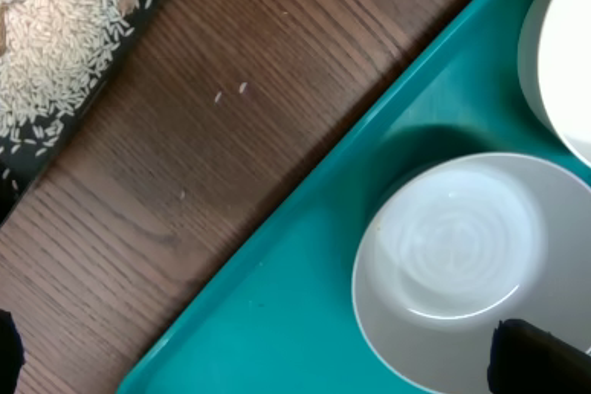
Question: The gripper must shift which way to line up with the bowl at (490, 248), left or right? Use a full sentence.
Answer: To grasp the bowl at (490, 248), the jaws have to slide right.

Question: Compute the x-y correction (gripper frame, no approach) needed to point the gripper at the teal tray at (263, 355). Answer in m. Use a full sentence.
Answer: In gripper coordinates, pointing the fingers straight at the teal tray at (263, 355) calls for a shift of 0.004 m right and 0.154 m down.

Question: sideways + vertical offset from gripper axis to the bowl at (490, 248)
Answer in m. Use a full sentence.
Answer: The in-plane displacement from the gripper axis to the bowl at (490, 248) amounts to 0.125 m right and 0.084 m down.

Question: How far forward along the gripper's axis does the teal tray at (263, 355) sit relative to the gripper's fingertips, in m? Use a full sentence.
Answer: The along-axis distance from the fingertips to the teal tray at (263, 355) works out to 0.138 m.

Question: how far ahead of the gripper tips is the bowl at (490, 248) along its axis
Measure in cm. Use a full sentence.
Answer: The approach depth from the fingertips to the bowl at (490, 248) is about 14.6 cm.

